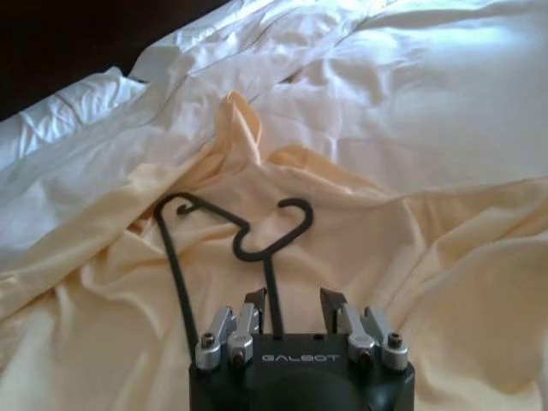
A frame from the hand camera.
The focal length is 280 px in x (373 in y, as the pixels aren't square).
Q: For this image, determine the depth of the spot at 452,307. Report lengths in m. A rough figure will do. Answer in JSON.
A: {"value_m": 0.20}
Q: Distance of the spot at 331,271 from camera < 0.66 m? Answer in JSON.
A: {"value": true}
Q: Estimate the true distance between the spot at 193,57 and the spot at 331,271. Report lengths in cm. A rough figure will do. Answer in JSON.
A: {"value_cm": 68}
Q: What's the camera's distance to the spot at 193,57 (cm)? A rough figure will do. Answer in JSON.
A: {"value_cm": 76}
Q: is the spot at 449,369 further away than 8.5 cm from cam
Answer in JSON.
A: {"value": true}
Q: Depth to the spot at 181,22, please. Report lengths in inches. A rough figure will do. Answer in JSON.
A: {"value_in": 59}
